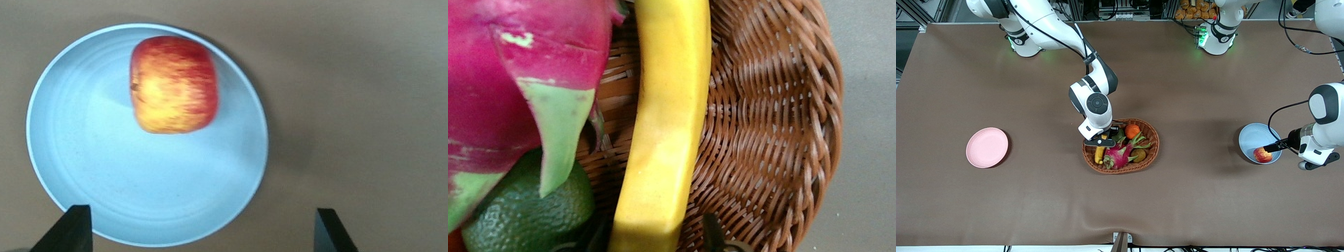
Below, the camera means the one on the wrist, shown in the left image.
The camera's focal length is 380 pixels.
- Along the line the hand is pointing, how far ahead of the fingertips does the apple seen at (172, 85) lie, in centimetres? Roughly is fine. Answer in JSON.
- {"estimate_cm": 10}
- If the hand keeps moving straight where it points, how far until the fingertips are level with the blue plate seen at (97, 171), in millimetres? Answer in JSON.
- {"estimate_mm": 175}
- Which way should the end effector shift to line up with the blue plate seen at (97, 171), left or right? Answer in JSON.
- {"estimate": "left"}
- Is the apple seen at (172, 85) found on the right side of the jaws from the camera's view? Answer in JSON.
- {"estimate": false}
